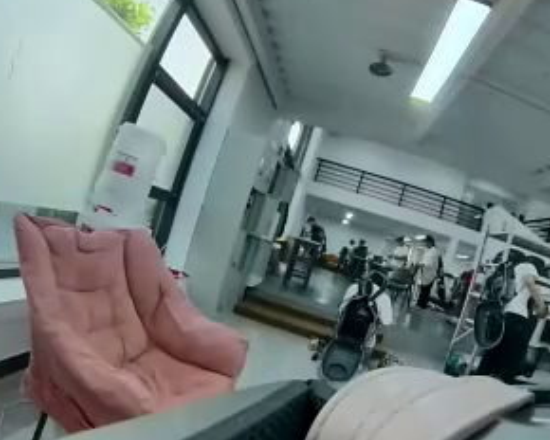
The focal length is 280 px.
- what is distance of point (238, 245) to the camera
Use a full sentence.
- Point (238, 245) appears at a camera distance of 2.83 metres.
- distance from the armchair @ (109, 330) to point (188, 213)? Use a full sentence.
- The armchair @ (109, 330) and point (188, 213) sit about 1.86 metres from each other.
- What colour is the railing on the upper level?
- Black
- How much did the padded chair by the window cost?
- Can't tell from the photo
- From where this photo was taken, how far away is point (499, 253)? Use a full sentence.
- Seen from the camera, point (499, 253) lies at a depth of 3.09 metres.
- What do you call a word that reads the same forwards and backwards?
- A palindrome
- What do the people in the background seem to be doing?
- Apparently working in a shared workspace
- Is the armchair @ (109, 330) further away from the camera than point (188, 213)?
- No.
